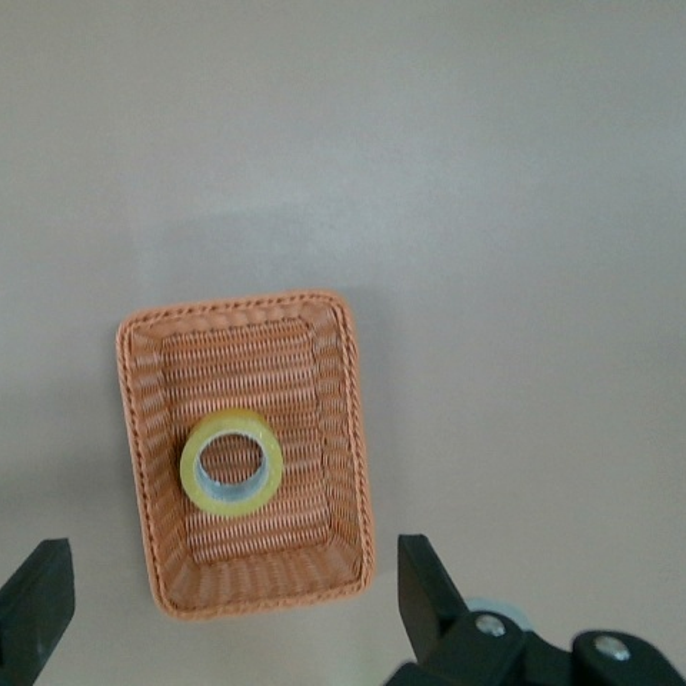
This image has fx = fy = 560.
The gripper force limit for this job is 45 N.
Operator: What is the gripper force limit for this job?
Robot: The gripper force limit is 45 N.
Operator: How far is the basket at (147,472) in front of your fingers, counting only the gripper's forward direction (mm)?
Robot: 411mm
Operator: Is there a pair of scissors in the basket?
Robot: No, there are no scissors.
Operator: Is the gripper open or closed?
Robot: The gripper is open.
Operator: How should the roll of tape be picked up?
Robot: Grip it gently by its outer sides.
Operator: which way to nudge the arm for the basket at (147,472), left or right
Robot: Left
